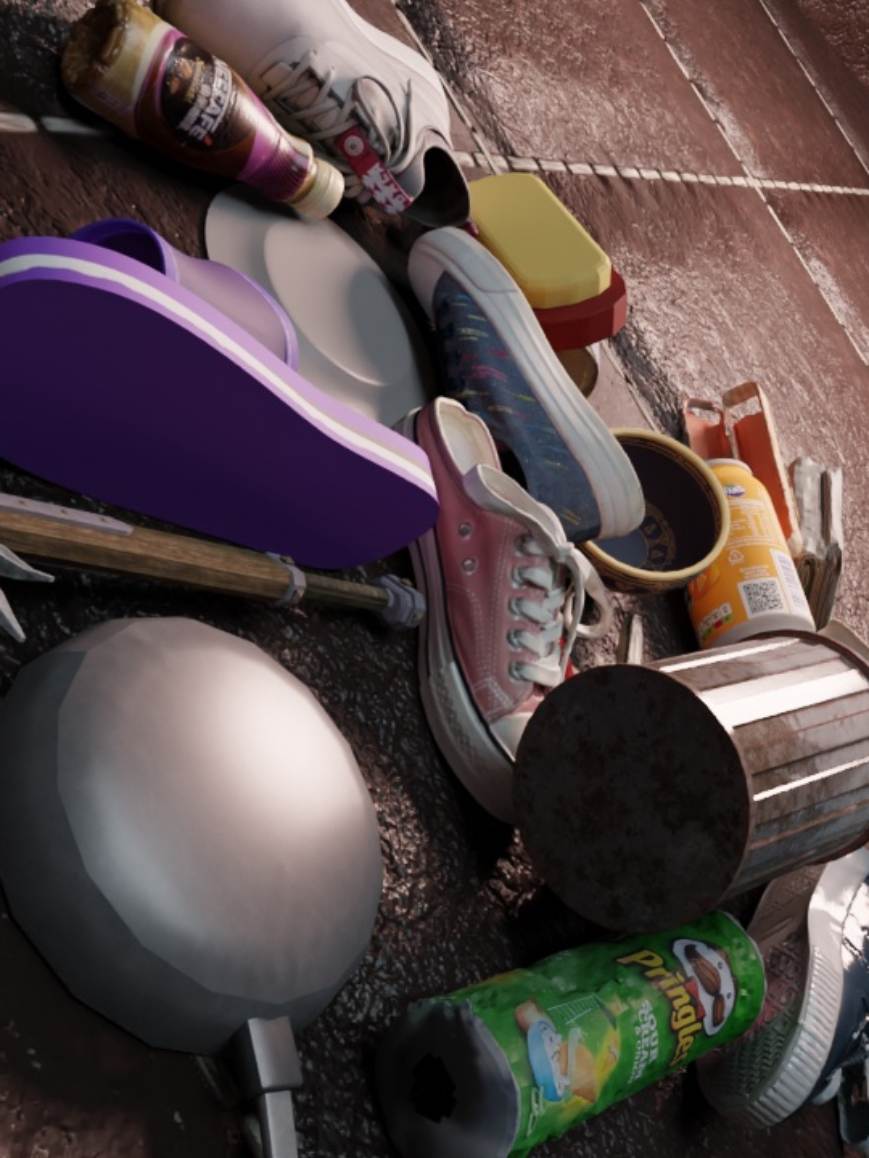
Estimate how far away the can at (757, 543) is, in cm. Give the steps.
Edges: (709, 460), (759, 634)
Physical size across the view ≈ 12.7 cm
Apparent size = sqrt((759 - 709)^2 + (634 - 460)^2) = 181 px
Focal length ≈ 1480 px
Depth = focal length * physical size / apparent size = 1480 * 12.7 / 181 = 103.8 cm
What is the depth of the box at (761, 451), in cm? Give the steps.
Edges: (741, 383), (796, 556)
Physical size across the view ≈ 14.2 cm
Apparent size = sqrt((796 - 741)^2 + (556 - 383)^2) = 182 px
Depth = focal length * physical size / apparent size = 1480 * 14.2 / 182 = 115.5 cm
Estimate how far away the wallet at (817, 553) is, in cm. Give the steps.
Edges: (811, 459), (819, 629)
Physical size across the view ≈ 13.5 cm
Apparent size = sqrt((819 - 811)^2 + (629 - 459)^2) = 170 px
Depth = focal length * physical size / apparent size = 1480 * 13.5 / 170 = 117.5 cm
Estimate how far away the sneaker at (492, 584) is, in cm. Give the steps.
Edges: (481, 419), (511, 824)
Physical size across the view ≈ 21.2 cm
Apparent size = sqrt((511 - 481)^2 + (824 - 419)^2) = 406 px
Depth = focal length * physical size / apparent size = 1480 * 21.2 / 406 = 77.3 cm
